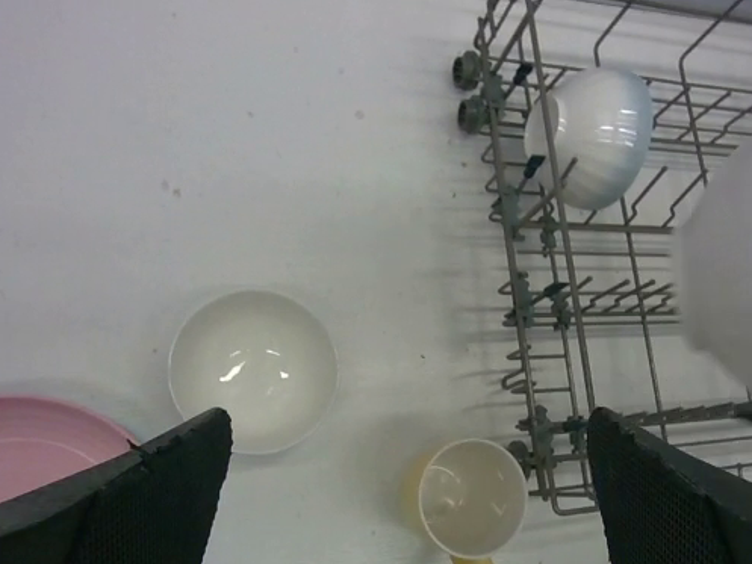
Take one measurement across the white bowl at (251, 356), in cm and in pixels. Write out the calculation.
Physical size ≈ 12.3 cm
Opposite edges: (186, 324), (323, 415)
Size in pixels = √((323 - 186)² + (415 - 324)²) = 164 px
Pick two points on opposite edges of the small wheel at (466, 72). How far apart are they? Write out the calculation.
Physical size ≈ 3.3 cm
Opposite edges: (466, 52), (466, 89)
Size in pixels = 89 - 52 = 37 px
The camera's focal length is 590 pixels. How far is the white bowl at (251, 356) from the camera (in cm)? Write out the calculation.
Distance = focal length × physical size / size in pixels = 590 × 12.3 / 164 = 44.2 cm
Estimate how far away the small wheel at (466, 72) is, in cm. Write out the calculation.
Distance = focal length × physical size / size in pixels = 590 × 3.3 / 37 = 52.6 cm
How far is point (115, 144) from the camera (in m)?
0.472
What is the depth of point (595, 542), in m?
0.531
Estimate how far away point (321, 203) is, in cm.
51.5
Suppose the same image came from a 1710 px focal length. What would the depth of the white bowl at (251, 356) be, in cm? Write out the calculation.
Distance = focal length × physical size / size in pixels = 1710 × 12.3 / 164 = 128.2 cm
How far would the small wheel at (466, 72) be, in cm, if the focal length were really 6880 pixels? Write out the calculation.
Distance = focal length × physical size / size in pixels = 6880 × 3.3 / 37 = 613.6 cm
